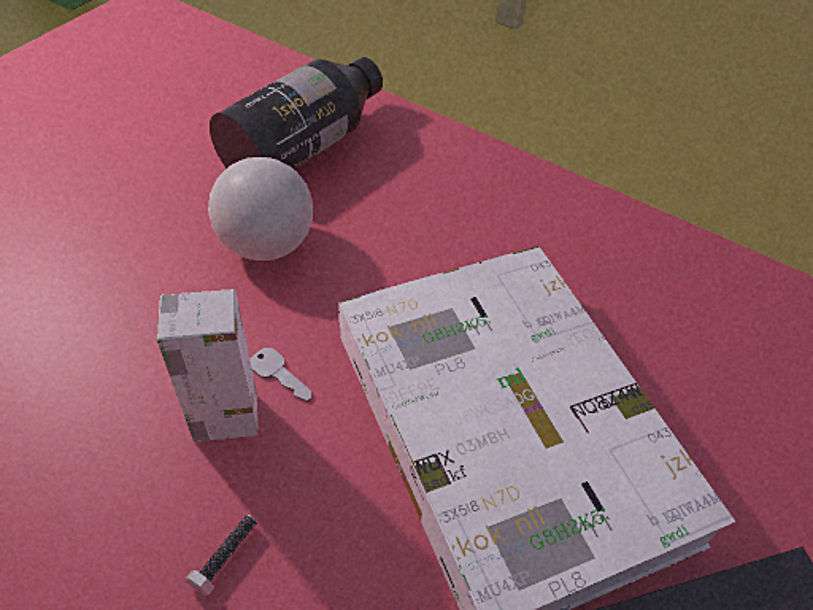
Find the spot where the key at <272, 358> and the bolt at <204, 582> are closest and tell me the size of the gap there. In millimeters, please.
Approx. 76 millimetres.

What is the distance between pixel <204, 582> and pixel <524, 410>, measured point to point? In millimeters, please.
Approx. 180 millimetres.

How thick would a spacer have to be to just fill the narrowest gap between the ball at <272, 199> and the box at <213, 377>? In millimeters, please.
Approx. 88 millimetres.

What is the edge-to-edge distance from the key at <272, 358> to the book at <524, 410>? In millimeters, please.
Approx. 29 millimetres.

